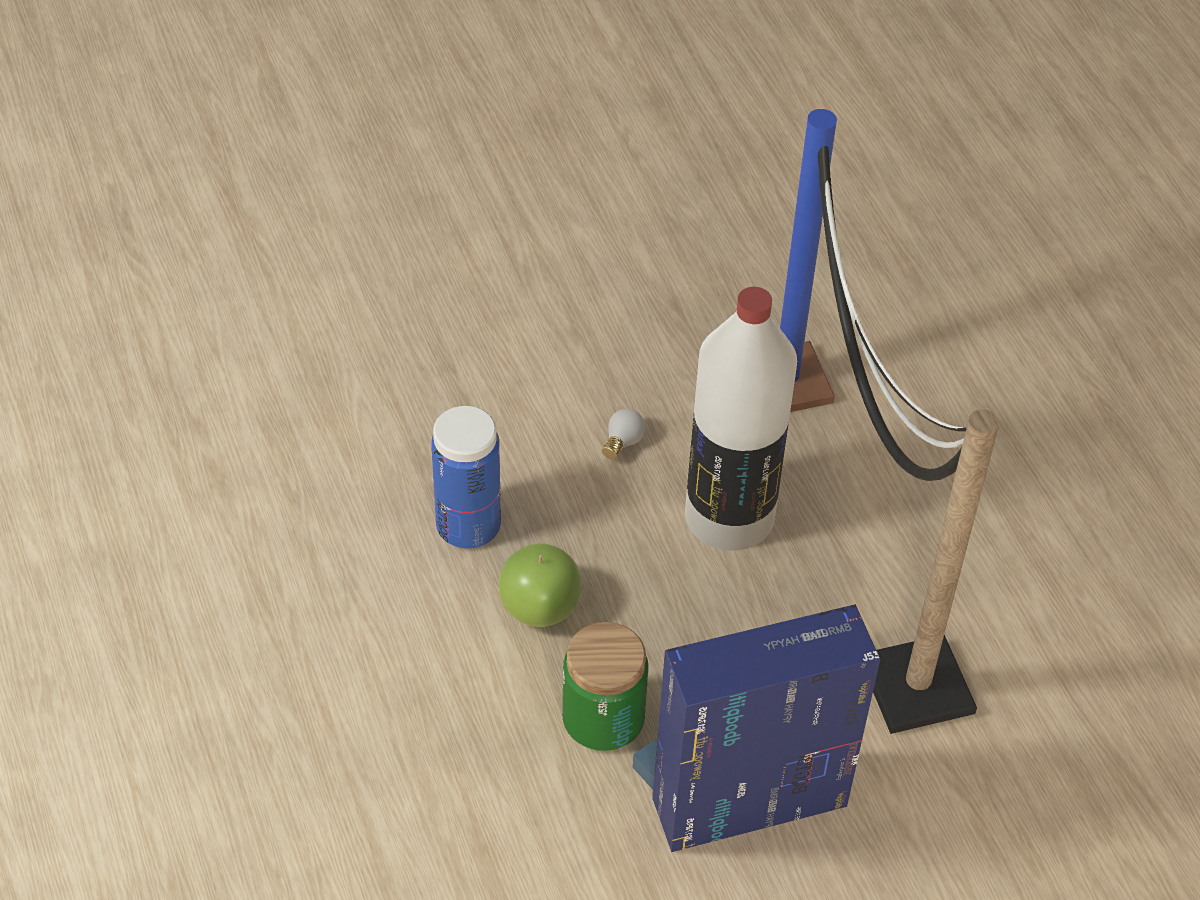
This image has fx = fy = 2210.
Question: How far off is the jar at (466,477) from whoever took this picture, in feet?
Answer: 6.7

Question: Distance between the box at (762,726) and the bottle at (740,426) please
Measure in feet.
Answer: 1.0

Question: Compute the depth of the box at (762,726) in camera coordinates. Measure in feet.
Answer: 5.9

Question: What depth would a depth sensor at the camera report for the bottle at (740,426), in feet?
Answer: 6.5

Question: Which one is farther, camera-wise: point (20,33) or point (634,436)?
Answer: point (20,33)

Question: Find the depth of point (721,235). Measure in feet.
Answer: 7.9

